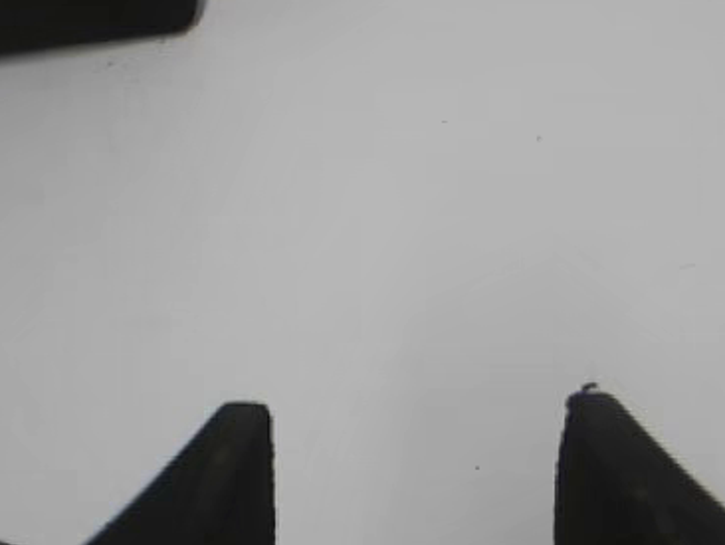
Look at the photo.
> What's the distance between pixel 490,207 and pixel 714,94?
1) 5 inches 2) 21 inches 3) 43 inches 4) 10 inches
1) 5 inches
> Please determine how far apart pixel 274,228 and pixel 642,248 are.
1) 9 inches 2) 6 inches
2) 6 inches
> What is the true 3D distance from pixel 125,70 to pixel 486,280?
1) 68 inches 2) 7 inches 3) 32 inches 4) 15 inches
2) 7 inches
